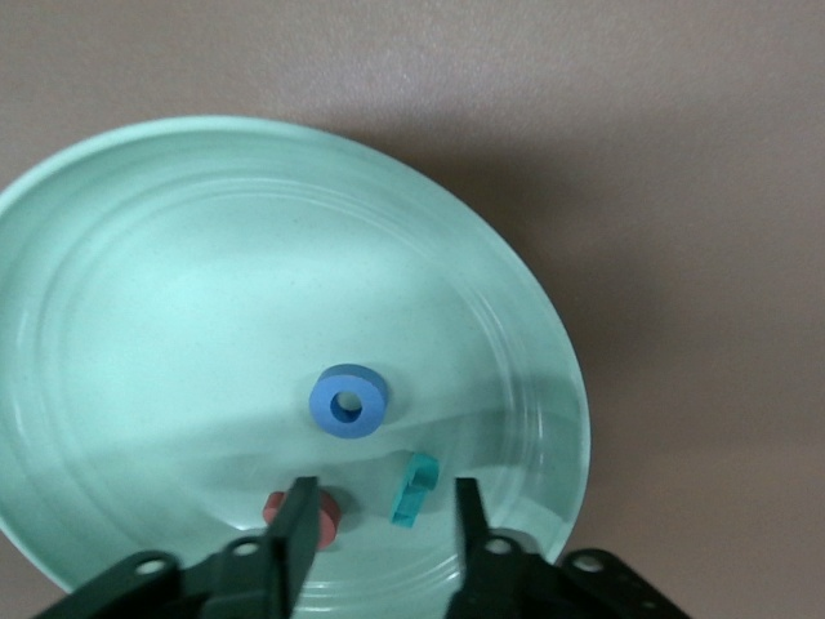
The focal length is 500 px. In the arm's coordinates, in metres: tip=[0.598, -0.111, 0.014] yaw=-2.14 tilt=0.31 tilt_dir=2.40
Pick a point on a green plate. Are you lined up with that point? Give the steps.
Green plate: at (196, 263)
Going straight down, the gripper lands at: (388, 480)
Offset right in the image: about -0.054 m
Offset up in the image: about 0.078 m
Image right, in the arm's axes = (cos(yaw), sin(yaw)) = (cos(-2.14), sin(-2.14)) = (-0.539, -0.842)
Image up, in the arm's axes = (-sin(yaw), cos(yaw)) = (0.842, -0.539)
Move = offset right * image right + offset up * image up = -0.054 * (-0.539, -0.842) + 0.078 * (0.842, -0.539) = (0.095, 0.003) m
Target = tip + move = (0.598, -0.111) + (0.095, 0.003) = (0.693, -0.108) m
Distance to move = sqrt(0.095^2 + 0.003^2) = 0.095 m
Lined up (within 0.02 m)? 0.095 >= 0.02, so no
